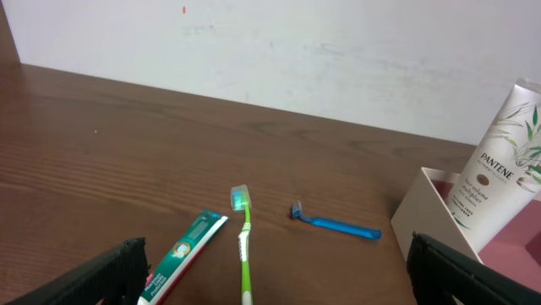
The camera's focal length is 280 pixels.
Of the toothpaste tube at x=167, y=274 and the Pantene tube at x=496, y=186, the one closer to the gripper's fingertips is the toothpaste tube.
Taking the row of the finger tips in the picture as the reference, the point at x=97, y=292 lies below it.
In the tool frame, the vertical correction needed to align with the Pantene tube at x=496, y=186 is 53 mm down.
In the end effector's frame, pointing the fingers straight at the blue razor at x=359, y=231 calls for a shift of 105 mm right and 157 mm down.
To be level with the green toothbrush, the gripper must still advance 199 mm.
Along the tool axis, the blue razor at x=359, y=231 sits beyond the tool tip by 184 mm.
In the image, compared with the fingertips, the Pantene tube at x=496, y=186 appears higher.
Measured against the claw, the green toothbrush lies left.
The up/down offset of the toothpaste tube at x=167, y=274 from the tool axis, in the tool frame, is 122 mm down.
